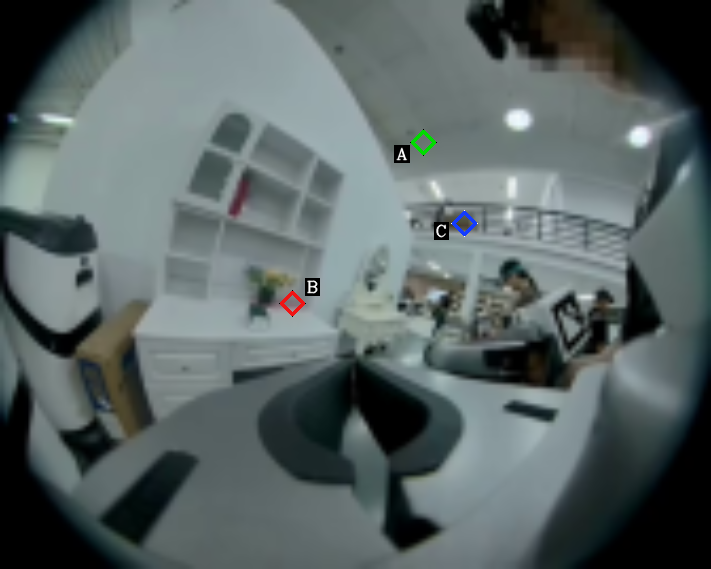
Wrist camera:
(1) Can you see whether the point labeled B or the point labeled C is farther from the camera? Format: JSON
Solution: {"estimate": "point labeled C"}
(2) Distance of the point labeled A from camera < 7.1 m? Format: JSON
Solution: {"estimate": true}
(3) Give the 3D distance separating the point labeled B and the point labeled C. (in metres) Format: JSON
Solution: {"estimate_m": 4.87}
